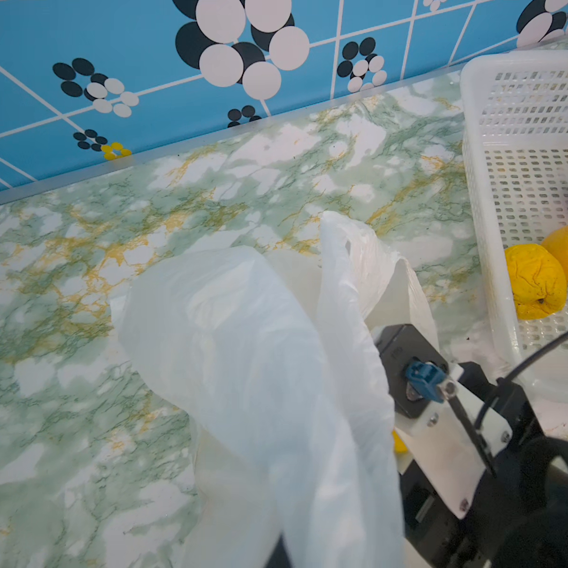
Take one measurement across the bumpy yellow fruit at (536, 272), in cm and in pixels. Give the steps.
True span ≈ 7.3 cm
Edges: (531, 243), (545, 316)
Span in pixels = √((545 - 531)² + (316 - 243)²) = 74 px
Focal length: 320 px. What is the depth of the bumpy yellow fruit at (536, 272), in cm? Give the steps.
Distance = focal length × true span / span in pixels = 320 × 7.3 / 74 = 31.6 cm
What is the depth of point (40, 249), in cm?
41.2
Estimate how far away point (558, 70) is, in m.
0.37
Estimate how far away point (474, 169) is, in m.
0.32
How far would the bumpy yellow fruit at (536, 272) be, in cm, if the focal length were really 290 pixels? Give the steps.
Distance = focal length × true span / span in pixels = 290 × 7.3 / 74 = 28.6 cm
